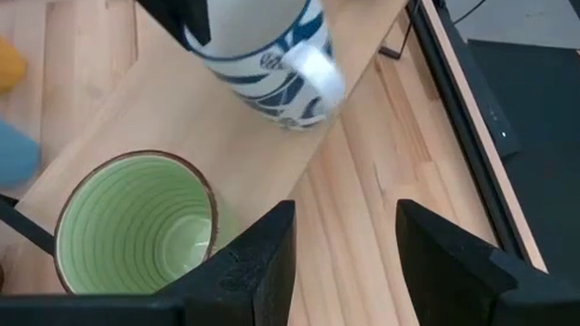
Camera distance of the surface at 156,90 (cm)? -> About 35.9 centimetres.
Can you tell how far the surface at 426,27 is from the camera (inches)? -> Depth: 20.1 inches.
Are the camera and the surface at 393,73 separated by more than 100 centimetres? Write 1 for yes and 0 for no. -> 0
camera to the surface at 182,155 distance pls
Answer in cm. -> Roughly 33.5 centimetres from the viewpoint.
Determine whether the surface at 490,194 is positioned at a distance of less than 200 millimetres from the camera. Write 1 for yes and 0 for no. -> 0
